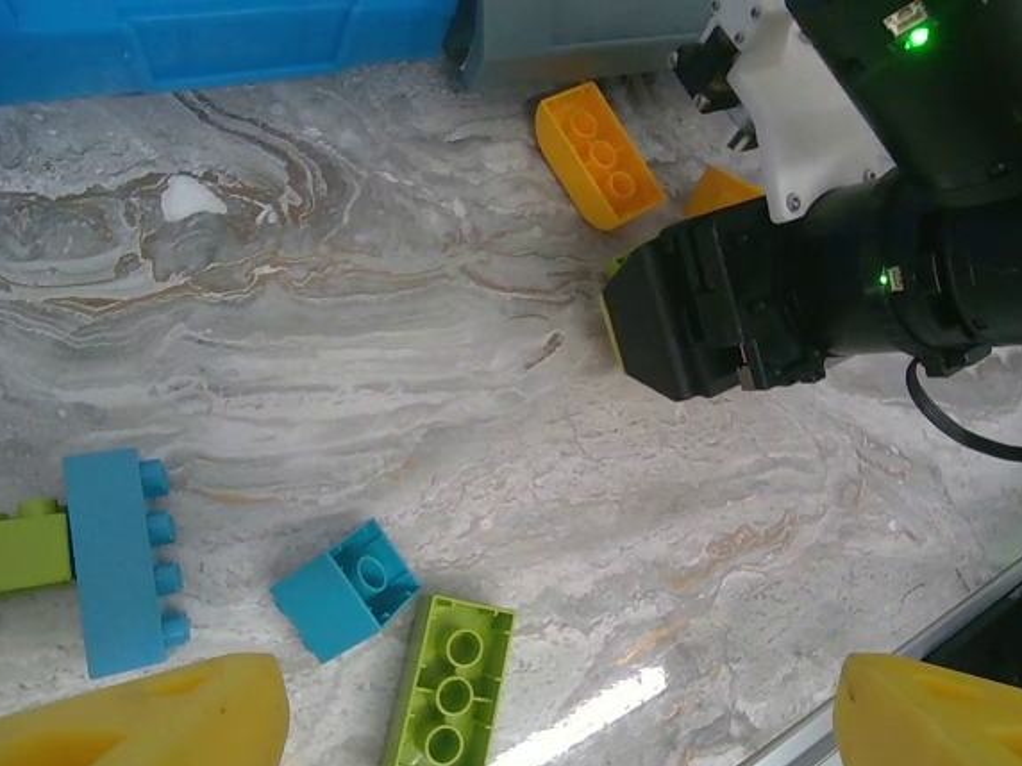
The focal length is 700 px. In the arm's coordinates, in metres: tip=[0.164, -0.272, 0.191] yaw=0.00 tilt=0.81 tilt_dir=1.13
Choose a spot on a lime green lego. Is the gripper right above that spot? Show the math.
Lime green lego: at (440, 736)
Going straight down, the gripper lands at: (356, 649)
Error right in the picture ≈ 0.028 m
Error up in the picture ≈ -0.028 m
Picture right, in the arm's axes = (cos(yaw), sin(yaw)) = (cos(0.00), sin(0.00)) = (1.000, 0.000)
Picture up, in the arm's axes = (-sin(yaw), cos(yaw)) = (0.000, 1.000)
Move = error right × picture right + error up × picture up = 0.028 × (1.000, 0.000) + (-0.028) × (0.000, 1.000) = (0.028, -0.028) m
Target = tip + move = (0.164, -0.272) + (0.028, -0.028) = (0.192, -0.300) m
Distance to move = √(0.028² + (-0.028)²) = 0.040 m
Lined up (within 0.02 m)? 0.040 ≥ 0.02, so no
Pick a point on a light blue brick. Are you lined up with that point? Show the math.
Light blue brick: at (340, 599)
Going straight down, the gripper lands at: (356, 649)
Error right in the picture ≈ -0.010 m
Error up in the picture ≈ 0.017 m
Picture right, in the arm's axes = (cos(yaw), sin(yaw)) = (cos(0.00), sin(0.00)) = (1.000, 0.000)
Picture up, in the arm's axes = (-sin(yaw), cos(yaw)) = (0.000, 1.000)
Move = error right × picture right + error up × picture up = -0.010 × (1.000, 0.000) + 0.017 × (0.000, 1.000) = (-0.010, 0.017) m
Target = tip + move = (0.164, -0.272) + (-0.010, 0.017) = (0.154, -0.255) m
Distance to move = √((-0.010)² + 0.017²) = 0.01972 m
Lined up (within 0.02 m)? 0.01972 < 0.02, so yes
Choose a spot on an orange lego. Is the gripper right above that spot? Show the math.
Orange lego: at (595, 159)
Going straight down, the gripper lands at: (356, 649)
Error right in the picture ≈ 0.086 m
Error up in the picture ≈ 0.208 m
Picture right, in the arm's axes = (cos(yaw), sin(yaw)) = (cos(0.00), sin(0.00)) = (1.000, 0.000)
Picture up, in the arm's axes = (-sin(yaw), cos(yaw)) = (0.000, 1.000)
Move = error right × picture right + error up × picture up = 0.086 × (1.000, 0.000) + 0.208 × (0.000, 1.000) = (0.086, 0.208) m
Target = tip + move = (0.164, -0.272) + (0.086, 0.208) = (0.250, -0.064) m
Distance to move = √(0.086² + 0.208²) = 0.225 m
Lined up (within 0.02 m)? 0.225 ≥ 0.02, so no
